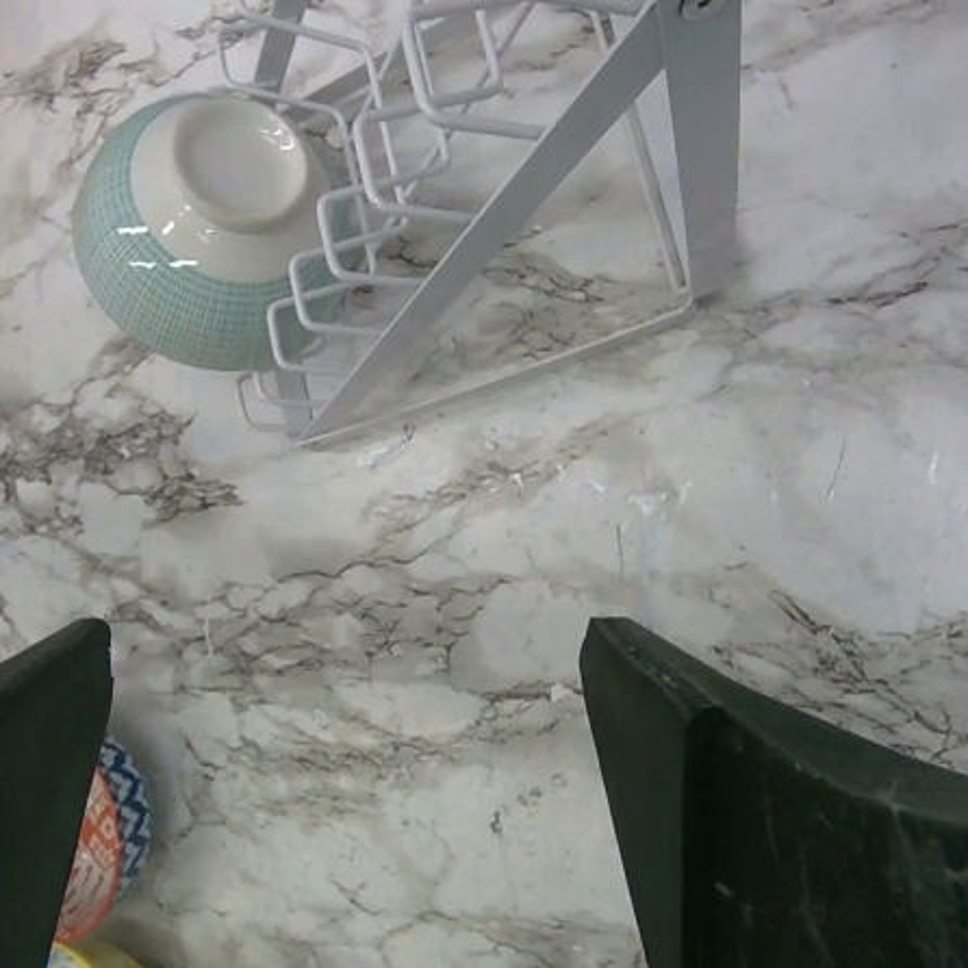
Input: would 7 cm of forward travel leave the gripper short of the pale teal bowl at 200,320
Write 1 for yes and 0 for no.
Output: 1
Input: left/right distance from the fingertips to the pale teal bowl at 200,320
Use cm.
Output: About 5.9 cm to the left.
